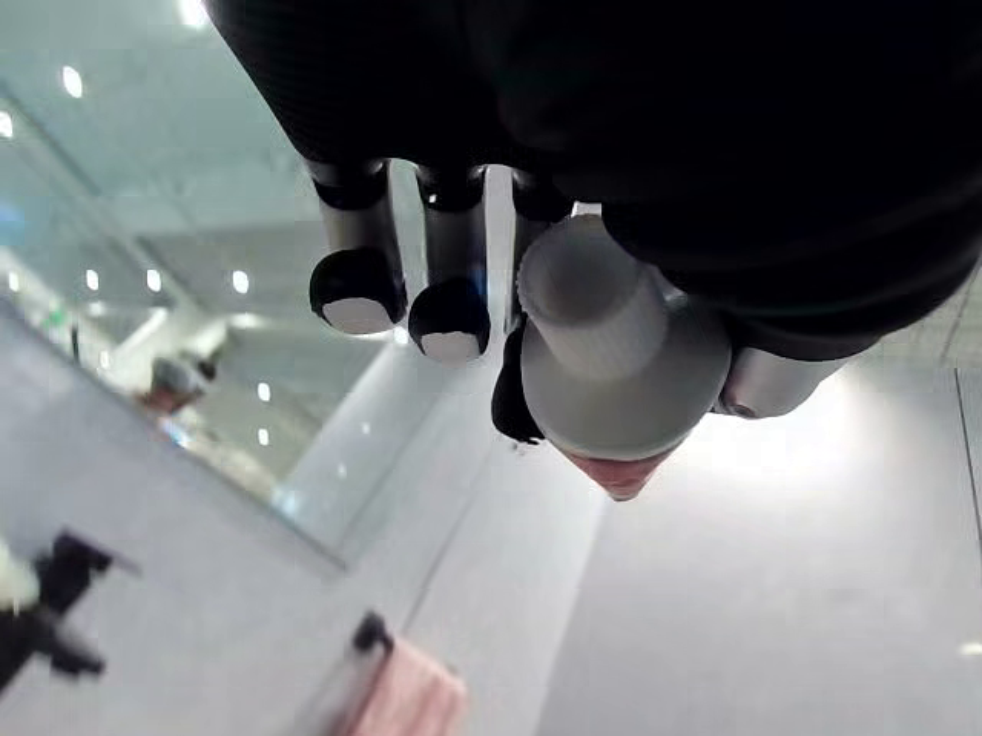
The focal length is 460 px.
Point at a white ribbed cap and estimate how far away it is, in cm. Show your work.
Pixel: (591, 298)
Opposite edges: (548, 230), (639, 370)
Apparent size = √((639 - 548)² + (370 - 230)²) = 167 px
Actual size ≈ 3.3 cm
Depth = focal length × actual size / apparent size = 460 × 3.3 / 167 = 9.1 cm
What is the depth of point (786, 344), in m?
0.081
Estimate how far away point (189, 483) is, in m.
0.524
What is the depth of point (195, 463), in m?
0.528
